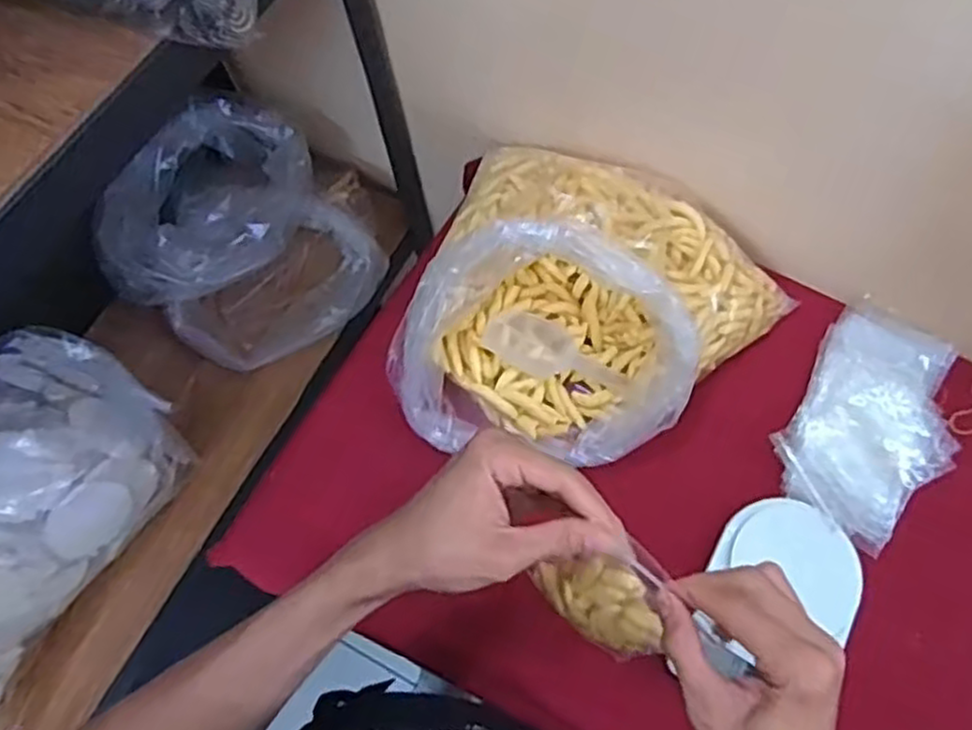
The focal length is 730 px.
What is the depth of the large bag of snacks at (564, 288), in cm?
67.6
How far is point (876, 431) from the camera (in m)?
0.701
